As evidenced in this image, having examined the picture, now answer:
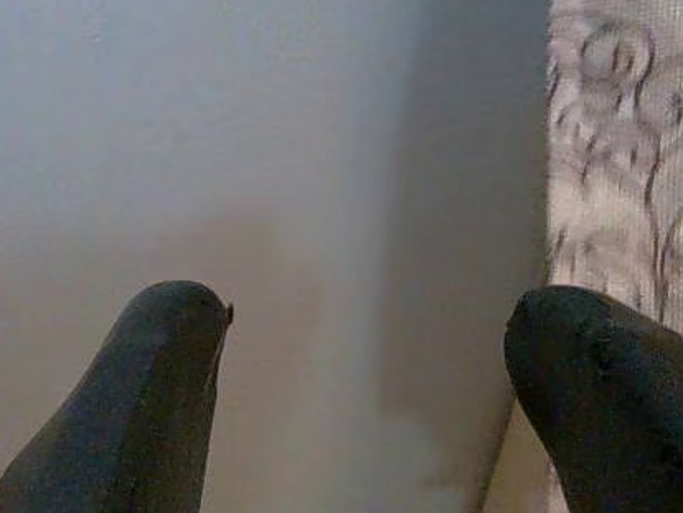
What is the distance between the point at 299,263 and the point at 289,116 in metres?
0.10

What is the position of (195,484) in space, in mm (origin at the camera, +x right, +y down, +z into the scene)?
(-20, 30, 89)

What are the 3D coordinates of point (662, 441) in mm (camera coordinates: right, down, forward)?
(32, 18, 68)

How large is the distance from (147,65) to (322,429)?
0.30m

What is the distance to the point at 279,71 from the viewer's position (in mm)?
342

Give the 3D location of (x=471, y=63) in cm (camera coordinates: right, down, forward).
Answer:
(6.6, -9.9, 34.3)

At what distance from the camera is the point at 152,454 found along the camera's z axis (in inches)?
2.62

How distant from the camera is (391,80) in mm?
347

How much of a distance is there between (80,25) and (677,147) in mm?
275

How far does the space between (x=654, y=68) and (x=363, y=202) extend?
9.02 inches

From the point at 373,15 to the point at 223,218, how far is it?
146 mm

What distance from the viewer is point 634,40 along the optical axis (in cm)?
17.4

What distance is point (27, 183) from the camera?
376 mm

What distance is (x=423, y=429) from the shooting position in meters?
0.52

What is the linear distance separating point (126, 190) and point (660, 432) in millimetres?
354

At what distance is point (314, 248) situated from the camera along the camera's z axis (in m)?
0.41

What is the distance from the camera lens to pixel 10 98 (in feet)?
1.13

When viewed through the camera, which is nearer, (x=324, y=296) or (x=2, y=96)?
(x=2, y=96)

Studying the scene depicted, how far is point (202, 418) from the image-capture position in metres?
0.09

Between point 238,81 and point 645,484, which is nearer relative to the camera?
point 645,484

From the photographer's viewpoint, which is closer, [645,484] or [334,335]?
[645,484]

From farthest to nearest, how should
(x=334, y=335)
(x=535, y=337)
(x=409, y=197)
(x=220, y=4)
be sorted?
1. (x=334, y=335)
2. (x=409, y=197)
3. (x=220, y=4)
4. (x=535, y=337)

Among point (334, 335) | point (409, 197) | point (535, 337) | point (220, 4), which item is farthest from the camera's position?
point (334, 335)
